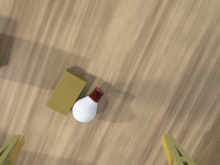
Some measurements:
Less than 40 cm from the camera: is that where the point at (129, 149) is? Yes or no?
Yes.

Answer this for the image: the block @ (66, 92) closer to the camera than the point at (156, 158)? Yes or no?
Yes.

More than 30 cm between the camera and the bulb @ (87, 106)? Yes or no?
No.

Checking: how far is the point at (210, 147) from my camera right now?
116.1 cm.

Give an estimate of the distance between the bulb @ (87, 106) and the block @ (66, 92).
2.5 cm.

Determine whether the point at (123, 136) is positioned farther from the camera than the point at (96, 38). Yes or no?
Yes.

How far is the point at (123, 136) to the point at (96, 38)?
11.7 cm.

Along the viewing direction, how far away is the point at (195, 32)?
19.3 cm.

